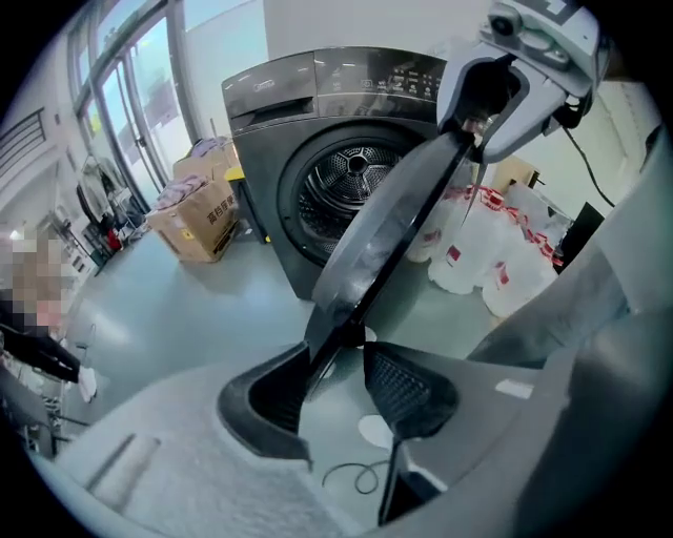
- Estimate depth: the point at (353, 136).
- approx. 27.0cm
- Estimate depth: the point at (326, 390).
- approx. 54.1cm
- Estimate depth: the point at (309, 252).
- approx. 53.8cm
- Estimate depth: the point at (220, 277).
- approx. 92.4cm
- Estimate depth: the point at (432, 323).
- approx. 69.2cm
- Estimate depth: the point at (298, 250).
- approx. 52.7cm
